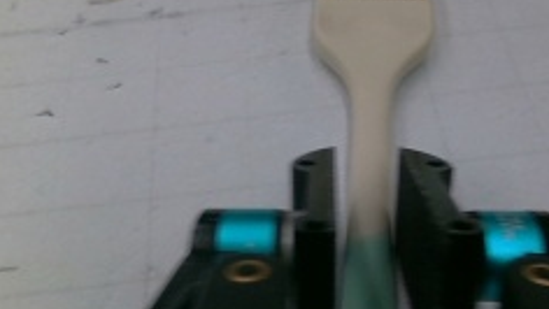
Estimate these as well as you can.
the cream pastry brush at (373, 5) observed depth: 13.1 centimetres
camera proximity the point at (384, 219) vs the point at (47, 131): the point at (384, 219)
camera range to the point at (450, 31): 13.9 centimetres
